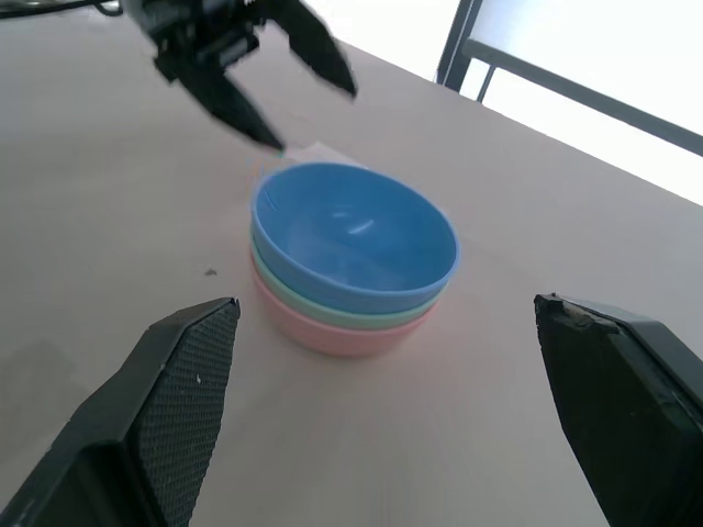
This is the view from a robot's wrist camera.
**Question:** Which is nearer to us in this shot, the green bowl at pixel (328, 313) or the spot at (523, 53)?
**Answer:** the green bowl at pixel (328, 313)

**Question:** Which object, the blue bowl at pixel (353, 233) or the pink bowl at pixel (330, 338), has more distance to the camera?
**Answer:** That's the blue bowl.

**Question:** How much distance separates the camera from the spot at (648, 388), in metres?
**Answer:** I'd say 0.063 m.

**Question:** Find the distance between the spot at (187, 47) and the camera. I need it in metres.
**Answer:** 0.251 m.

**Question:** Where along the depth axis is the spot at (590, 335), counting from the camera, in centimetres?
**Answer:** I'd estimate 7.6 cm.

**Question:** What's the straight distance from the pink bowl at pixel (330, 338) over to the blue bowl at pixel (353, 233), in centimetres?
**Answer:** About 10.8 cm, straight-line.

